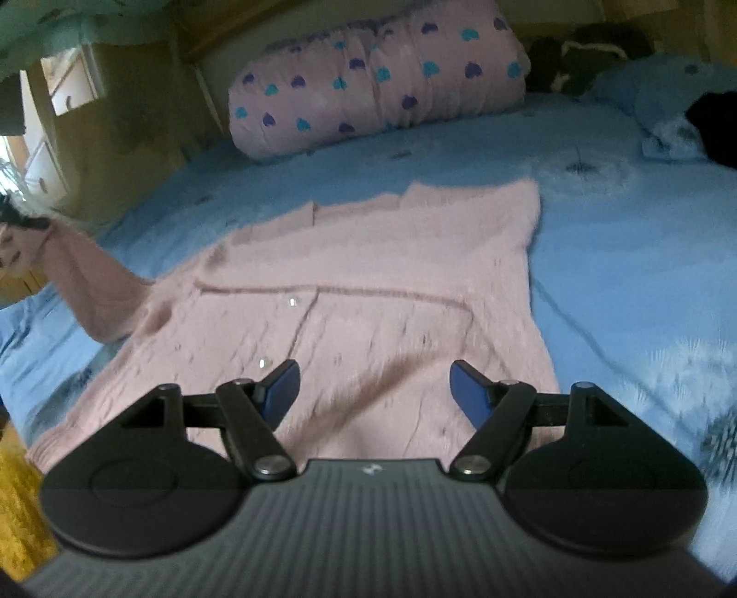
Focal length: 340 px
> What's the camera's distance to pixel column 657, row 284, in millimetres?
I'd estimate 191mm.
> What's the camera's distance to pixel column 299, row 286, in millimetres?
I'd estimate 326mm.
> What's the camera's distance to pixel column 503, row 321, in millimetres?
I'd estimate 202mm.
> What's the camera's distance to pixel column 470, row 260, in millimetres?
I'd estimate 266mm.
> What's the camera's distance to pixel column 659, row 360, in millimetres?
I'd estimate 147mm.
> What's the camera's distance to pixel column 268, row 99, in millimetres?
I'd estimate 833mm.
